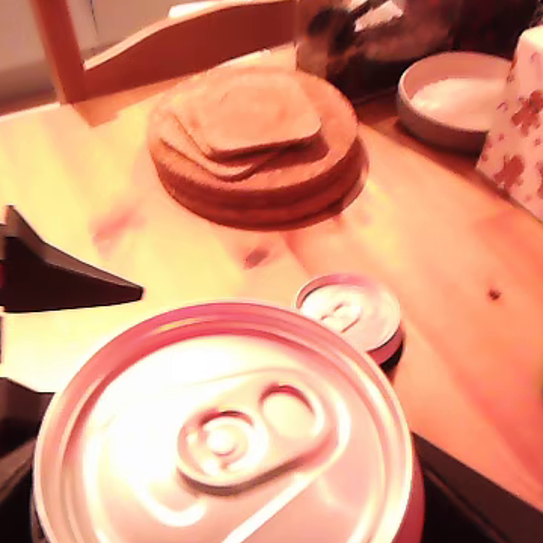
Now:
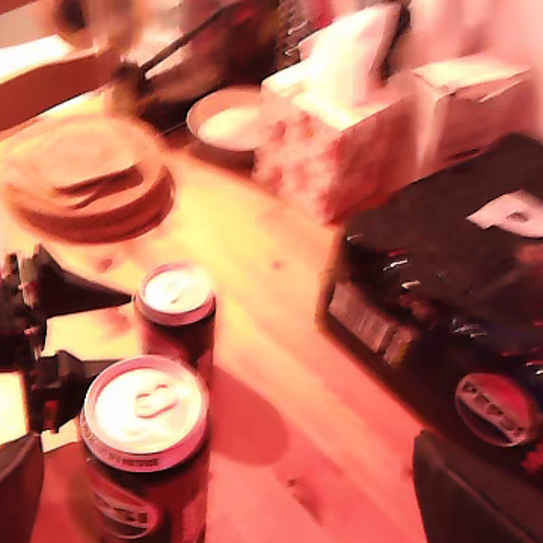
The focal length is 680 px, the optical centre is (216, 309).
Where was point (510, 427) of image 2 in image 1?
out of view
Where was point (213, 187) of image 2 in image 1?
[418, 176]
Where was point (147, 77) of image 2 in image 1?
[355, 27]
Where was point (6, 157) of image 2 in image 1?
[165, 107]
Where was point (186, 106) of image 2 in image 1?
[400, 68]
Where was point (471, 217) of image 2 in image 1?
out of view
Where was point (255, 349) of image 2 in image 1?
[444, 412]
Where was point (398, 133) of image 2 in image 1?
out of view
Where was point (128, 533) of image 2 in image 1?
out of view
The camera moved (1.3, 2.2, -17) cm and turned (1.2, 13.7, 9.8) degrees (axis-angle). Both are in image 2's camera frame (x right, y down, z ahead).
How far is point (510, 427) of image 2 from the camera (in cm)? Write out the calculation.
Match in image 1: out of view, so can't triangulate
Depth by eye ≈ 50.4 cm
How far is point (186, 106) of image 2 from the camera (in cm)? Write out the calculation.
Match in image 1: (400, 68)
Lens distortion: small
Corrected for the turn = (400, 68) rotated by (-1.2, -13.7, -9.8) degrees = (193, 77)
Parallax in y = 77 − 106 = -29 px
Pixels from centre = 77 − 309 = -232 px
Depth = (focal length × move down − pixels from centre × move ahead) / parallax = (680 × 2.2 − (-232) × (-17)) / (-29) = (1496 − 3944) / (-29) = -2448 / (-29) = 84.4 cm
